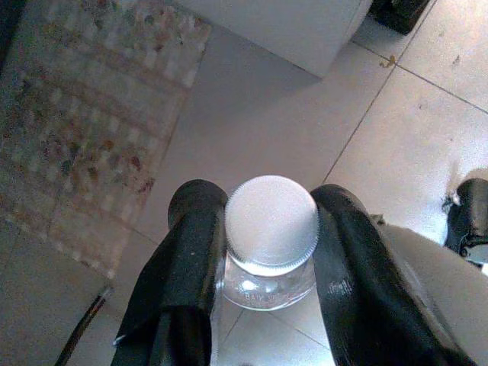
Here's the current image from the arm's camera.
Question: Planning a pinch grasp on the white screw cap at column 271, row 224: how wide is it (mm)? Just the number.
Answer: 27

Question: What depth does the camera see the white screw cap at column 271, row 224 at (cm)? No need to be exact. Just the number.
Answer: 9

